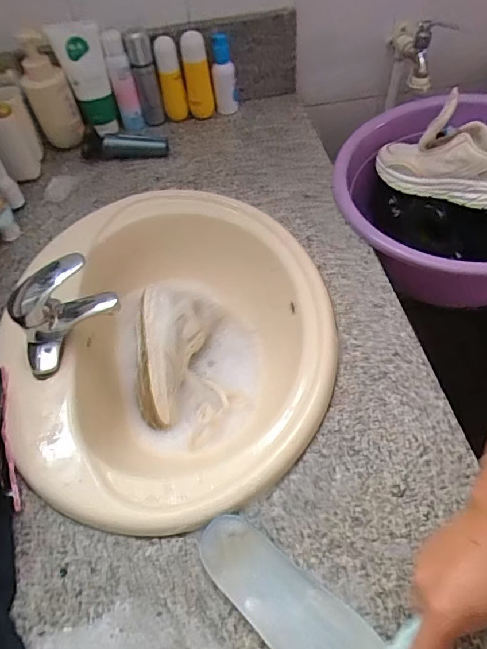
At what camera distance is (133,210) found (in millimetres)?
760

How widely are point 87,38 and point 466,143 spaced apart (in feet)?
2.192

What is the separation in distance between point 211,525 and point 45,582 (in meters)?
0.177

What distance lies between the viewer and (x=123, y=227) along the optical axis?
751mm

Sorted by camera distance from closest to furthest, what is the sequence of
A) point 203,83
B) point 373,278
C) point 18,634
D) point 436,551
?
point 436,551 → point 18,634 → point 373,278 → point 203,83

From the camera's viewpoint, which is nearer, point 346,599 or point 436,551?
point 436,551

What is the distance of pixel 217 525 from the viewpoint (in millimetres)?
467

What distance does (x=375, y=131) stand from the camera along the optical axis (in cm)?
83.6

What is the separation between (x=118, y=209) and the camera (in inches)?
29.99

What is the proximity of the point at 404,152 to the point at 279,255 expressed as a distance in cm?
32.4

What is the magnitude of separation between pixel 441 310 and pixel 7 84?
878 mm

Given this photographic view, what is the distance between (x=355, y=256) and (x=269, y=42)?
1.645ft

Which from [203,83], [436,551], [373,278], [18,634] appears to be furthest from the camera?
[203,83]

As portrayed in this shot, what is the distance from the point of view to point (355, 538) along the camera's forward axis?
0.467 metres

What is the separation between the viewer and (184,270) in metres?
0.780

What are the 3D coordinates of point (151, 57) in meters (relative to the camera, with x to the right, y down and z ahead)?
(-0.170, -0.497, 0.847)

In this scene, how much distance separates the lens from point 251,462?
515 millimetres

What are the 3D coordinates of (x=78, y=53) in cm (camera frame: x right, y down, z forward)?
(-29.4, -48.4, 81.5)

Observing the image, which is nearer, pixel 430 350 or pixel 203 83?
pixel 430 350

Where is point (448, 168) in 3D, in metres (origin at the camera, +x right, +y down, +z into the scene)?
(0.334, -0.254, 0.742)

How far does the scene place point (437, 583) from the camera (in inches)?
14.58

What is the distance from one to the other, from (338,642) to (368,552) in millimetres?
85

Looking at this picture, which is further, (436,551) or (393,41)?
(393,41)
